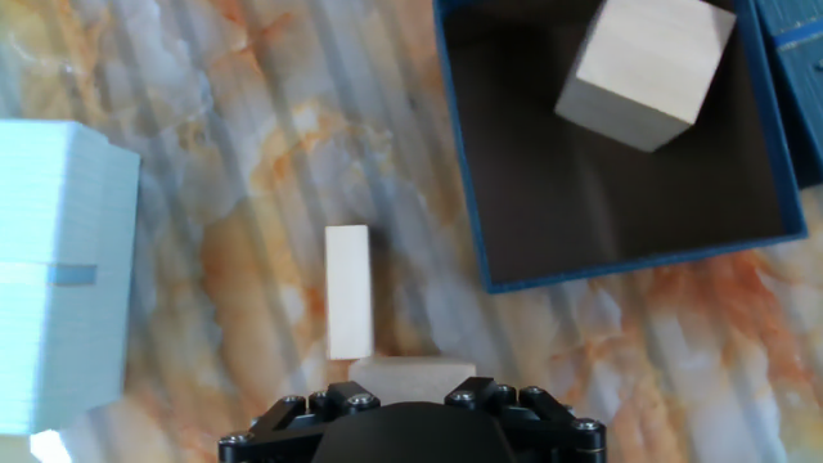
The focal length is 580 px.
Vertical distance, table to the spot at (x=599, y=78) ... 60 mm
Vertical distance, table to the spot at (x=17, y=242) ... 80 mm
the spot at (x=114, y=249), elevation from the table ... 24 mm
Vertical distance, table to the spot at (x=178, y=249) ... 0 mm
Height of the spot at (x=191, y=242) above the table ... 0 mm
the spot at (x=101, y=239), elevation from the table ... 39 mm
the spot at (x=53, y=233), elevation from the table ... 77 mm
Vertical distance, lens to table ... 340 mm
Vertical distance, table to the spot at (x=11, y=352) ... 84 mm
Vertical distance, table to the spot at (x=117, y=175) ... 26 mm
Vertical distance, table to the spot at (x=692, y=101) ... 61 mm
